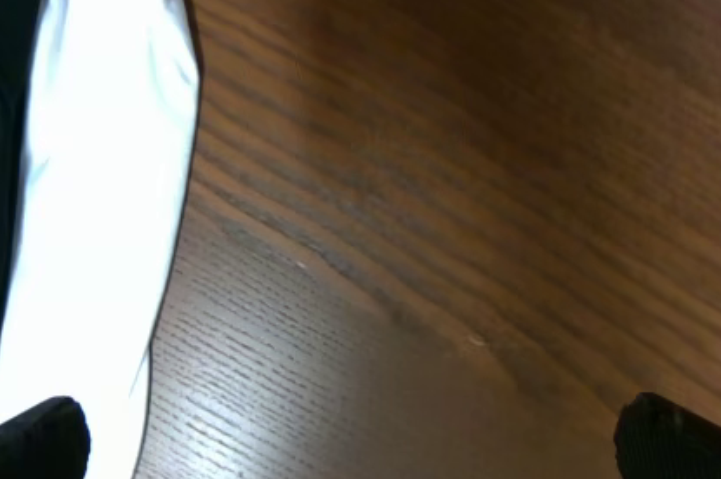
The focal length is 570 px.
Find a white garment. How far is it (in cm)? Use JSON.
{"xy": [113, 78], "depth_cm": 21.1}
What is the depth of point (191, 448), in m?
0.238
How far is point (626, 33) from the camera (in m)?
0.223
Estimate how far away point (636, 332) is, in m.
0.237
